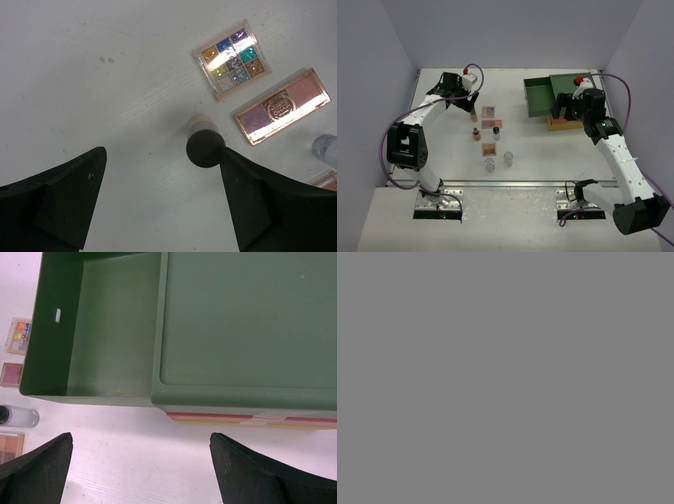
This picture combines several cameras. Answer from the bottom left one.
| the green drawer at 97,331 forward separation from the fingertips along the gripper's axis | 15.9 centimeters. |
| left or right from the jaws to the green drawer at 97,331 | Left. |
